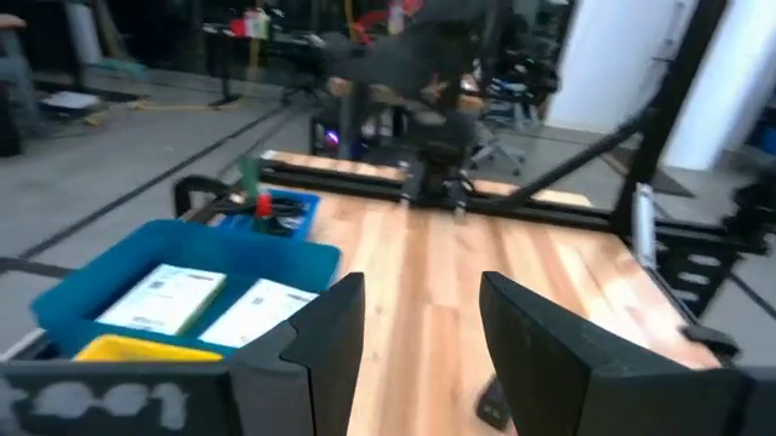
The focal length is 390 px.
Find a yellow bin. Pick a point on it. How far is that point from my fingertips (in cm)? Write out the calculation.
Where the fingertips would meet: pixel (426, 290), depth ≈ 11.0 cm
Yellow bin: pixel (112, 349), depth ≈ 34.1 cm
Forward = object depth - fingertip depth = 34.1 - 11.0 = 23.1 cm
Right of the fingertips ≈ -25.5 cm
Down from the fingertips ≈ 9.3 cm
Straight-line distance = √(forward² + right² + down²) = √(23.1² + (-25.5)² + 9.3²) = 35.6 cm
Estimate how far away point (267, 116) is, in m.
4.294
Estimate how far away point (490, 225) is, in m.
0.745
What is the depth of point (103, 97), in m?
4.149
